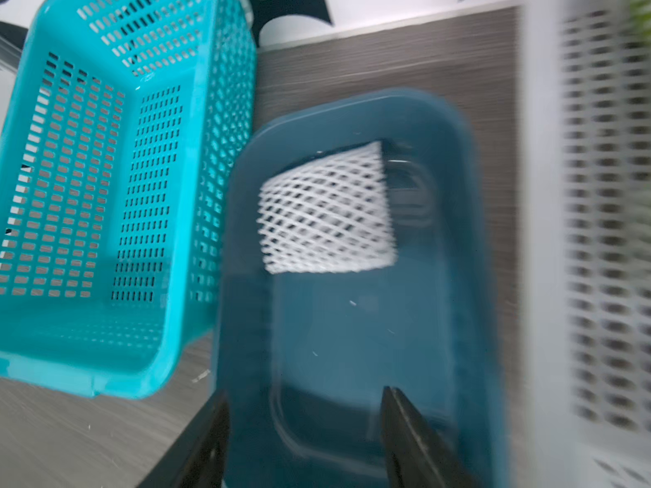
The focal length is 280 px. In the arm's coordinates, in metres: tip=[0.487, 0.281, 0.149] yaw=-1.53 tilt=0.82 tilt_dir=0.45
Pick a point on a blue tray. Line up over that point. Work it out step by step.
Blue tray: pixel (318, 337)
Going straight down, the gripper lands at: (379, 361)
Gap right in the image ≈ -0.047 m
Gap up in the image ≈ 0.015 m
Image right, in the arm's axes = (cos(yaw), sin(yaw)) = (cos(-1.53), sin(-1.53)) = (0.041, -0.999)
Image up, in the arm's axes = (-sin(yaw), cos(yaw)) = (0.999, 0.041)
Move = gap right * image right + gap up * image up = -0.047 * (0.041, -0.999) + 0.015 * (0.999, 0.041) = (0.013, 0.048) m
New position = tip + move = (0.487, 0.281) + (0.013, 0.048) = (0.500, 0.329) m
Length of the move = sqrt(0.013^2 + 0.048^2) = 0.050 m
Lined up to begin with (within 0.02 m)? 0.050 >= 0.02, so no
